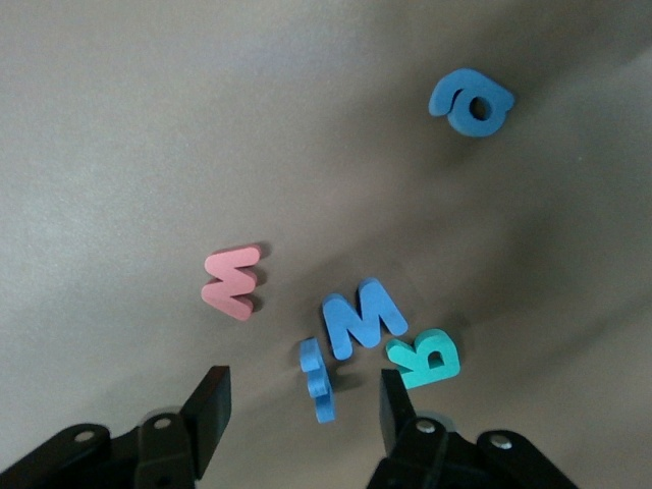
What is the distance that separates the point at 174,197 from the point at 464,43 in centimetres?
14.6

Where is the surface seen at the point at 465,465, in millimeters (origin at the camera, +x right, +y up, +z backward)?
(36, -57, -103)

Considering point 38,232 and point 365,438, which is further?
point 365,438

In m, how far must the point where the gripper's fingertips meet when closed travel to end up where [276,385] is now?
0.04

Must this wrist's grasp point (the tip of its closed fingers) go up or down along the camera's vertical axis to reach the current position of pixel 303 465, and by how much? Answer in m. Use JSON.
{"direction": "down", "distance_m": 0.055}

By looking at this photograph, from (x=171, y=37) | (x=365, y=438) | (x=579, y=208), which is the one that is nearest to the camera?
(x=171, y=37)

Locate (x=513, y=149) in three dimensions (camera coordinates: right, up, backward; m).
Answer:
(0.086, 0.047, -0.184)

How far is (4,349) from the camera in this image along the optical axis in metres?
0.19

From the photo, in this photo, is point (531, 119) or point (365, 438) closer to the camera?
point (531, 119)

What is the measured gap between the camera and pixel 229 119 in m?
0.17

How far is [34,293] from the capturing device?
0.18 m

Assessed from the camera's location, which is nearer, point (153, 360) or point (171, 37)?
point (171, 37)

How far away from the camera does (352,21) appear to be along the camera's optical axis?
167 mm

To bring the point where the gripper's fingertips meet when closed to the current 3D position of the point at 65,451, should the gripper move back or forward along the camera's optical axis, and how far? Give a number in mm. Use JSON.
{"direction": "back", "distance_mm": 66}

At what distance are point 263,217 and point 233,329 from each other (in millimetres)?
58

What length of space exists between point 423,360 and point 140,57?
0.617 ft

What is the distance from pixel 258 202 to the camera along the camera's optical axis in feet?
0.59

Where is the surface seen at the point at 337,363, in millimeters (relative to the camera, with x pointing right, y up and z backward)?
(4, -58, -202)

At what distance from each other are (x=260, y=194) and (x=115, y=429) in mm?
143

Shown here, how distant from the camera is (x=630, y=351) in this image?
0.694 ft

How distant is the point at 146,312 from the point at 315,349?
0.273ft

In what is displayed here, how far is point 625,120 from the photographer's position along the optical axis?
18.4 cm

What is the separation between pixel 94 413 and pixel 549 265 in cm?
24.2

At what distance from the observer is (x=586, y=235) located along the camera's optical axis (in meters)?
0.20

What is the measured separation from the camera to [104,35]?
162 millimetres

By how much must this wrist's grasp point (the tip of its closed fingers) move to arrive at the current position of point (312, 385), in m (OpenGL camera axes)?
(0.002, -0.001, -0.019)

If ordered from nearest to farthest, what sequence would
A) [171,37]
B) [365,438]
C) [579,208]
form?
[171,37] < [579,208] < [365,438]
